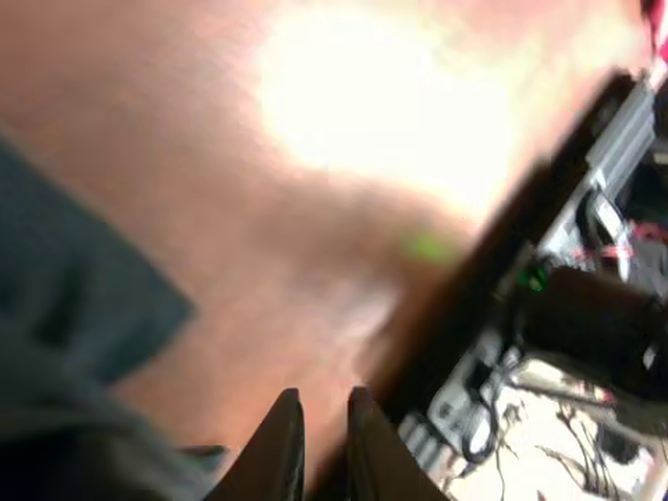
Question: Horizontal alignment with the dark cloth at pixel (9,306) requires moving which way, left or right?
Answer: Looks like left.

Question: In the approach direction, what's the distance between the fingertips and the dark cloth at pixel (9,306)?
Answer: About 0.035 m along the axis.

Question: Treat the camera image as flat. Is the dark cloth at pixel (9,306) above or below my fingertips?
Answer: In the camera image, the dark cloth at pixel (9,306) is above the fingertips.

